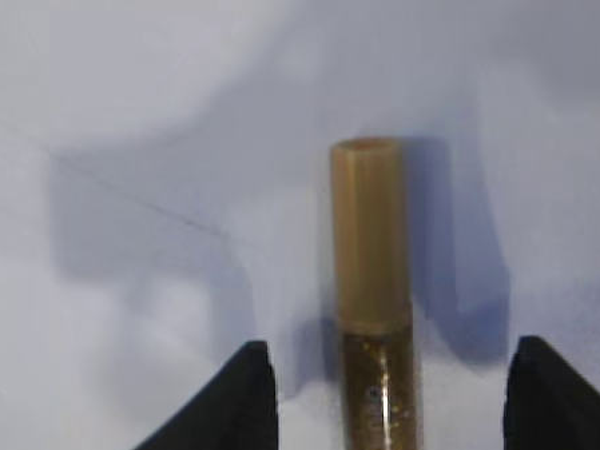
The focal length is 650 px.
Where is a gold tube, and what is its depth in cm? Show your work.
Pixel: (380, 381)
Edge pixels: (341, 355), (413, 350)
Apparent size = √((413 - 341)² + (355 - 350)²) = 72 px
Physical size ≈ 1.3 cm
Depth = focal length × physical size / apparent size = 650 × 1.3 / 72 = 11.7 cm
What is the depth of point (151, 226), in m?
0.12
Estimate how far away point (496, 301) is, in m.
0.12
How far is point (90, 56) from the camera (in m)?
0.11
